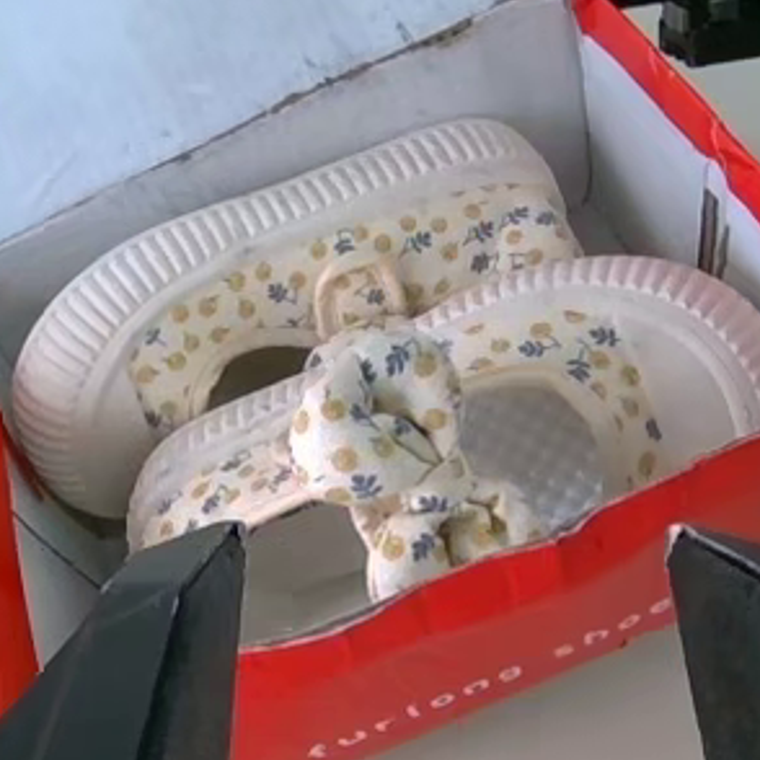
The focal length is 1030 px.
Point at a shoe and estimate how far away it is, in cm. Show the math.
Pixel: (210, 306)
Edge pixels: (22, 435), (530, 147)
Size in pixels = √((530 − 22)² + (435 − 147)²) = 584 px
Physical size ≈ 15.5 cm
Distance = focal length × physical size ÷ size in pixels = 1030 × 15.5 ÷ 584 = 27.3 cm
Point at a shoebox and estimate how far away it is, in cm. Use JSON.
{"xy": [27, 78], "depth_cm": 27.0}
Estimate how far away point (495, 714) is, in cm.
26.6
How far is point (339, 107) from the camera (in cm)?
27.7
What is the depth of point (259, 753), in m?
0.218
